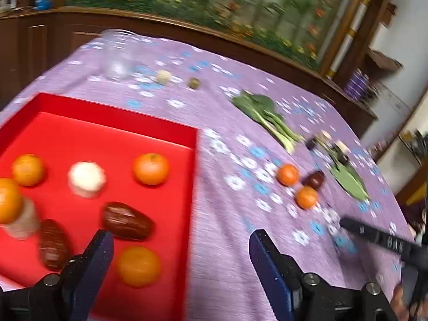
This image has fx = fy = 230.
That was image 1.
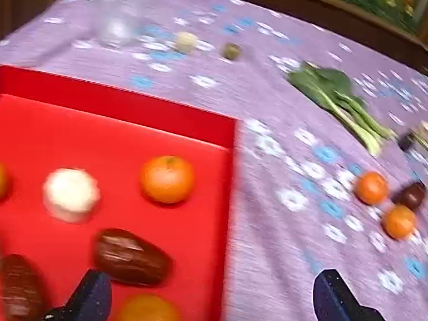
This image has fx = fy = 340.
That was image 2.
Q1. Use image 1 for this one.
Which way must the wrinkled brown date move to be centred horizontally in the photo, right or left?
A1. Right

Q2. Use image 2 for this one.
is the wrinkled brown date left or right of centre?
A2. Left

